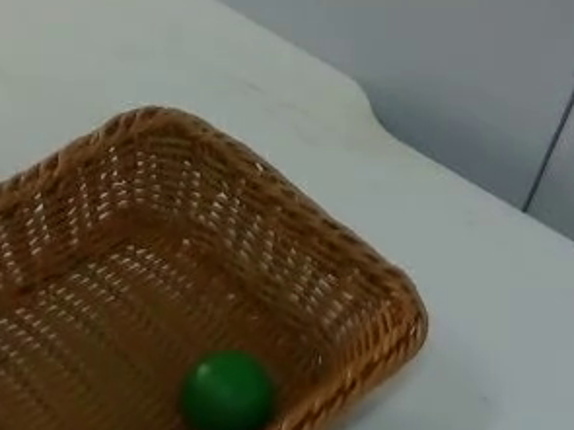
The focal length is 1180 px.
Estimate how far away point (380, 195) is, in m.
0.72
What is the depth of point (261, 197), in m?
0.61
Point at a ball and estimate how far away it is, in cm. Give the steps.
Location: (228, 394)
Endpoints: (191, 428), (265, 367)
Size in the image = sqrt((265 - 191)**2 + (428 - 367)**2) = 96 px
Real size ~ 4.5 cm
Depth = focal length * real size / size in the image = 1180 * 4.5 / 96 = 55.3 cm
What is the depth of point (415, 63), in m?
0.76
